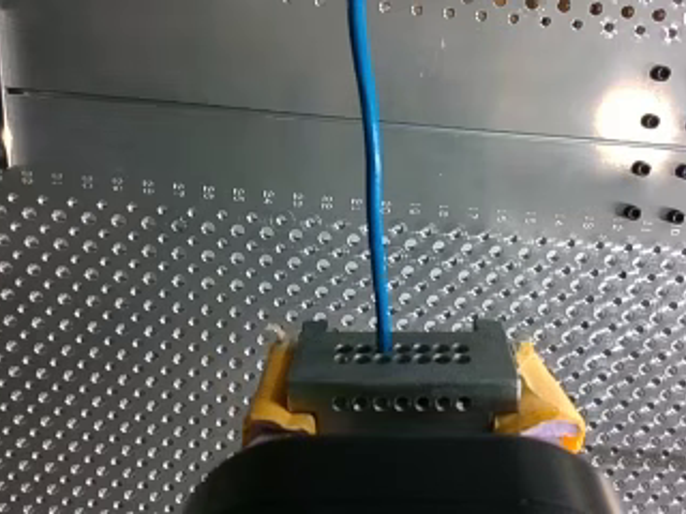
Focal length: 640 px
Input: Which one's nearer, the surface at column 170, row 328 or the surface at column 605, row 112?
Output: the surface at column 605, row 112
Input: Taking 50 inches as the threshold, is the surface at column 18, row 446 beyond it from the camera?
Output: no
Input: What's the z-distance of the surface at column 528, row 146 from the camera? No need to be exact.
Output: 17 inches
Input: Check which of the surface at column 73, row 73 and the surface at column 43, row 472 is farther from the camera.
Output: the surface at column 43, row 472
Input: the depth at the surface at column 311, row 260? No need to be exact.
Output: 18 inches
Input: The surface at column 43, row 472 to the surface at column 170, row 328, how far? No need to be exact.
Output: 6 inches
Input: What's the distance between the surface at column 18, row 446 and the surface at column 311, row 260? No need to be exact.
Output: 11 inches
